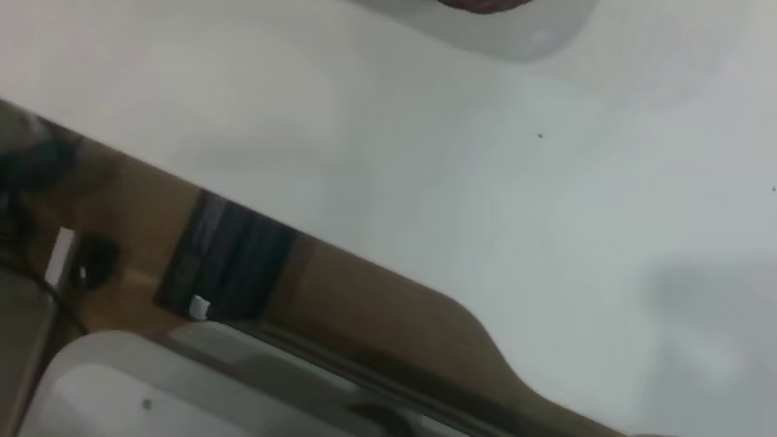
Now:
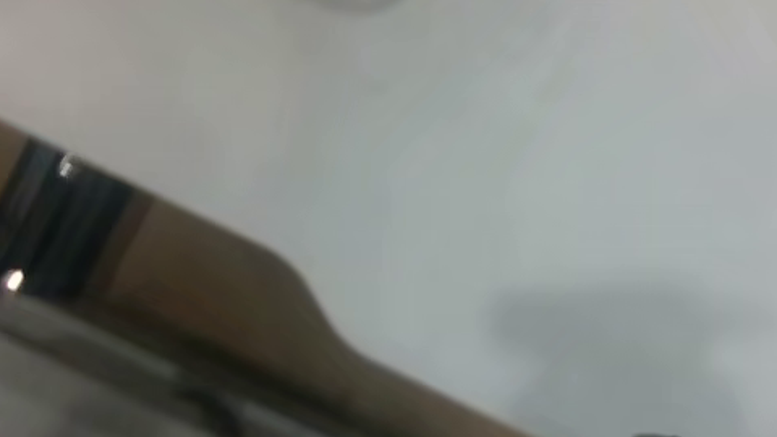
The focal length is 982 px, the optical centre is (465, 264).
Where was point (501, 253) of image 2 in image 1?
[677, 287]
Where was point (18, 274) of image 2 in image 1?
[205, 301]
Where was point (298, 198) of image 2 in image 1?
[474, 242]
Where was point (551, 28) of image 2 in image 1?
[720, 57]
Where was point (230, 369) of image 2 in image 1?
[403, 379]
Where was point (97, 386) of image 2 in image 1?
[288, 408]
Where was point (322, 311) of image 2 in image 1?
[502, 351]
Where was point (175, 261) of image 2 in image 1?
[347, 276]
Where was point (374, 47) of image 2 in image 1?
[541, 90]
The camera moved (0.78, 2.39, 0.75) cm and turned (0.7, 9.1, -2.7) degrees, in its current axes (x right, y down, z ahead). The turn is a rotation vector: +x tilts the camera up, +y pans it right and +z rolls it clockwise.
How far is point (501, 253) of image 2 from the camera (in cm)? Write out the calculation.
Same point in image 1: (677, 287)
Lens distortion: small
Corrected for the turn = (677, 287) rotated by (-0.7, -9.1, 2.7) degrees = (516, 305)
Parallax in y = 305 - 253 = 52 px
Pixels from centre = 305 - 264 = 41 px
Depth = (focal length * move down - pixels from centre * move ahead) / parallax = (982 * 2.39 - 41 * 0.75) / 52 = (2346.98 - 30.75) / 52 = 2316.23 / 52 = 44.5 cm
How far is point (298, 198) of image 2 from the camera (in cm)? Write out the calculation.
Same point in image 1: (474, 242)
Lens distortion: small
Corrected for the turn = (474, 242) rotated by (-0.7, -9.1, 2.7) degrees = (318, 251)
Parallax in y = 251 - 198 = 53 px
Pixels from centre = 251 - 264 = -13 px
Depth = (focal length * move down - pixels from centre * move ahead) / parallax = (982 * 2.39 - (-13) * 0.75) / 53 = (2346.98 - (-9.75)) / 53 = 2356.73 / 53 = 44.5 cm
